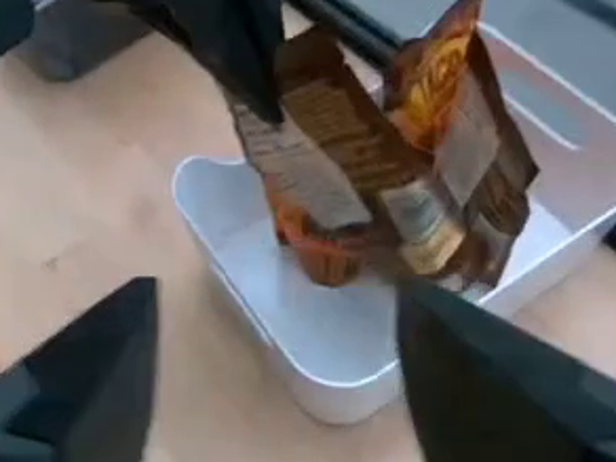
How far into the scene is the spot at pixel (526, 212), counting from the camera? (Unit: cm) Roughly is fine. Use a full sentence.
Along the camera's viewing axis, the spot at pixel (526, 212) is 31 cm out.

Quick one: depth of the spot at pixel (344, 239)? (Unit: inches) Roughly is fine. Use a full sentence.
The z-distance from the camera to the spot at pixel (344, 239) is 12 in.

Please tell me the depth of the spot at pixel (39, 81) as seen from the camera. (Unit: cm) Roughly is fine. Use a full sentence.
The camera is separated from the spot at pixel (39, 81) by 47 cm.

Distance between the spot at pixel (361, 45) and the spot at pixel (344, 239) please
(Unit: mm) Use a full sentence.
The straight-line distance between the spot at pixel (361, 45) and the spot at pixel (344, 239) is 216 mm.

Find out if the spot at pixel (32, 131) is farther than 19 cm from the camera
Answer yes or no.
Yes

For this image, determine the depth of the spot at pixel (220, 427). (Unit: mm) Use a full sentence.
The z-distance from the camera to the spot at pixel (220, 427) is 343 mm.

